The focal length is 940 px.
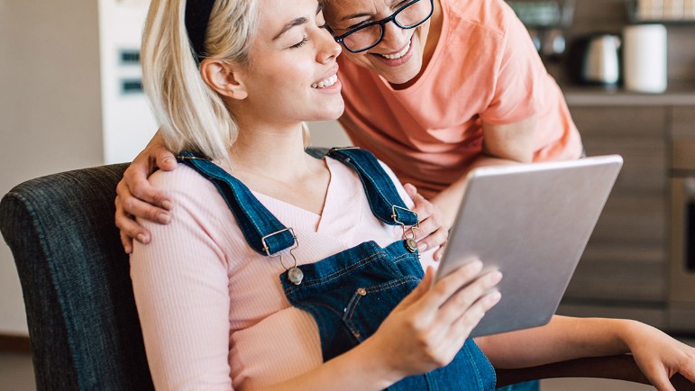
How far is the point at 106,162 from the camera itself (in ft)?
11.7

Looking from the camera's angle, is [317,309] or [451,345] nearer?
[451,345]

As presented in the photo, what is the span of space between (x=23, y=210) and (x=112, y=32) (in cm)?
254

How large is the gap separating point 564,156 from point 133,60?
2154 mm

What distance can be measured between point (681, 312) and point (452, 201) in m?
2.24

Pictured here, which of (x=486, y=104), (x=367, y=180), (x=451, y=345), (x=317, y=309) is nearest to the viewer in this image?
(x=451, y=345)

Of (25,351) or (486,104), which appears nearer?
(486,104)

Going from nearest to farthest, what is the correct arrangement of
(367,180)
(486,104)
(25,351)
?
(367,180) < (486,104) < (25,351)

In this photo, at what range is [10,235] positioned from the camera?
111 centimetres

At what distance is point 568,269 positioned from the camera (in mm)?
1064

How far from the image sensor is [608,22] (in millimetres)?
4073

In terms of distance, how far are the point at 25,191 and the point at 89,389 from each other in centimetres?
24

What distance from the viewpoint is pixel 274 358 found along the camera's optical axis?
1108 mm

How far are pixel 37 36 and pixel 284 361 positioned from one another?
2.82m

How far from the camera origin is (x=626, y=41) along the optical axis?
3.85m

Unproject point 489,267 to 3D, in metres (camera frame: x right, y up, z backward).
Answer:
(0.14, -0.07, -0.96)

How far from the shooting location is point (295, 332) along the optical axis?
1.12 metres

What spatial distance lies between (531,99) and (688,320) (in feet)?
6.98

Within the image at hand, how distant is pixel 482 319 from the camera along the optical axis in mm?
1042

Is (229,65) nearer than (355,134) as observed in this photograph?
Yes

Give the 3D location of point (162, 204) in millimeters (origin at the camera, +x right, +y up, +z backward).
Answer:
(-214, -10, -1102)

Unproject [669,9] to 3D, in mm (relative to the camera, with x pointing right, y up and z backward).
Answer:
(1360, 787, -3900)

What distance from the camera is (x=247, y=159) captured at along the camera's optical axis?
1.30 meters
